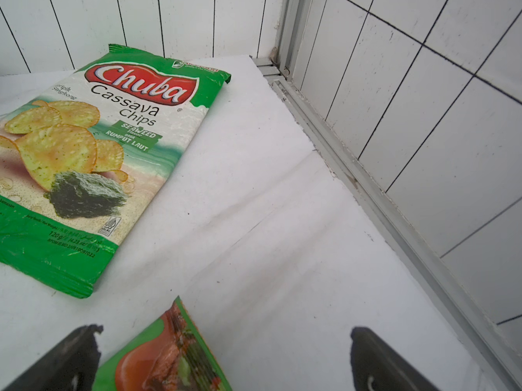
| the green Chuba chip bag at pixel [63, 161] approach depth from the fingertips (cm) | 14.6 |
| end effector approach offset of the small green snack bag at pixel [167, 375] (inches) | 0.6 |
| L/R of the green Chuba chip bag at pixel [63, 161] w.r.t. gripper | left |
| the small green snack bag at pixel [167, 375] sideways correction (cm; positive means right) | -3.0 |
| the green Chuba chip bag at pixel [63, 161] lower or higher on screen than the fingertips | higher |
